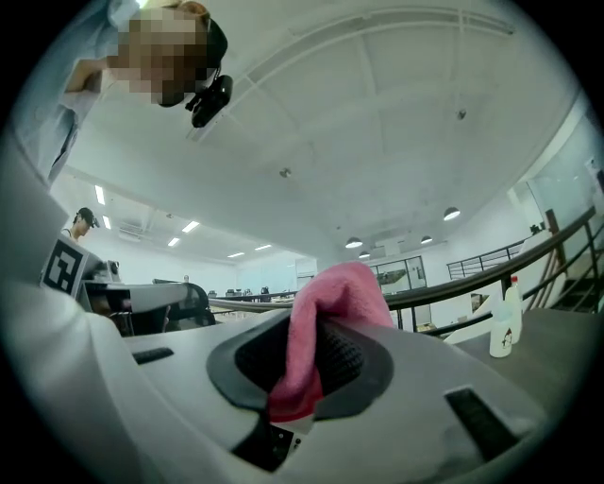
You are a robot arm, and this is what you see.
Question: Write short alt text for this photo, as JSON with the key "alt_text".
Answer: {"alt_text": "Fisheye view from a gripper holding a soft item in a bright, white-ceilinged office"}

Question: Looking at this photo, what's the depth of the cloth at (330, 303), in m? Answer in a sentence.
Answer: Seen from the camera, the cloth at (330, 303) lies at a depth of 0.09 m.

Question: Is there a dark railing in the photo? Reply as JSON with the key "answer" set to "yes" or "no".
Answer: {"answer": "yes"}

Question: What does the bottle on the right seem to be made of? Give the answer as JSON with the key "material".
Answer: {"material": "plastic"}

Question: How far into the scene is the point at (418, 140), counting from the camera, in m? Answer in a sentence.
Answer: Along the camera's viewing axis, the point at (418, 140) is 2.10 m out.

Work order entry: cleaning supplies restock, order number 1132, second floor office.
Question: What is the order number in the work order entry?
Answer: 1132

Question: From the camera's viewpoint, is the point at (357, 180) closer in than the point at (236, 182)? (Y/N)
Answer: N.

